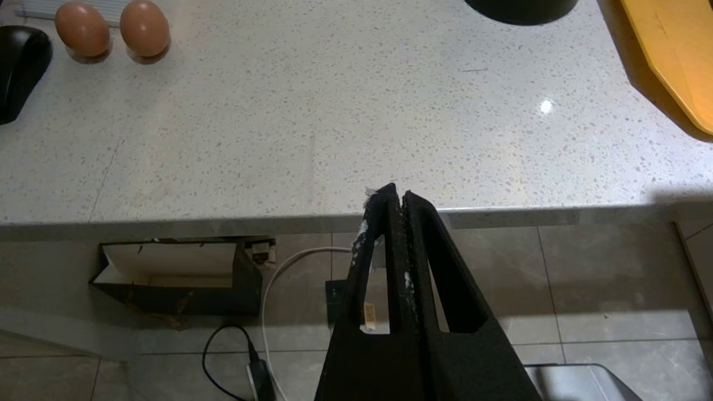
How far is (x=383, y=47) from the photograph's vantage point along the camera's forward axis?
0.456m

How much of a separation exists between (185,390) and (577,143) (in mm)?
1114

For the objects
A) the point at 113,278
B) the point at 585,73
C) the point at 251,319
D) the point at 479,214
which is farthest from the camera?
the point at 251,319

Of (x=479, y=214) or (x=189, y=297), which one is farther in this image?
(x=189, y=297)

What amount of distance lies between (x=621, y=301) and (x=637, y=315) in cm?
5.2

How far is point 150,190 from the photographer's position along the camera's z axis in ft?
1.255

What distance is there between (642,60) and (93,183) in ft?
1.771

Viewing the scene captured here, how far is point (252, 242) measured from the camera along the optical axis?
124.6cm

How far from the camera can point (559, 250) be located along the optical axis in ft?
4.138

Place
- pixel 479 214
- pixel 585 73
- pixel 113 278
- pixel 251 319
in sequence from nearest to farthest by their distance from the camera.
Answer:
pixel 479 214 < pixel 585 73 < pixel 113 278 < pixel 251 319

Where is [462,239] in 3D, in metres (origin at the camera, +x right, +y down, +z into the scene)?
(0.312, 0.116, 1.280)

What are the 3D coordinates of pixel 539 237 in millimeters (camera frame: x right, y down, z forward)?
(539, 108, 1277)

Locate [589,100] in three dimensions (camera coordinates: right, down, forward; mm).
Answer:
(224, -96, 419)

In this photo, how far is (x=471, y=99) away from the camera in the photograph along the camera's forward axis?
422 mm

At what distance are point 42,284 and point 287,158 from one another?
0.767 m

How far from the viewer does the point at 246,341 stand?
116.9 cm

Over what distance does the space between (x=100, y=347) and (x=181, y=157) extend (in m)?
0.883

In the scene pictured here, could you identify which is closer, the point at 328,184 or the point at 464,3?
the point at 328,184

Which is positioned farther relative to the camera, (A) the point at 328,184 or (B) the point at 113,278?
(B) the point at 113,278

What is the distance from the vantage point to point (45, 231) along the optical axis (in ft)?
1.257

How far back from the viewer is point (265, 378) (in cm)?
110.6

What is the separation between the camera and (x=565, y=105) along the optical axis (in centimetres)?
41.7

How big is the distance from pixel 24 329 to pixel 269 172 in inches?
30.34
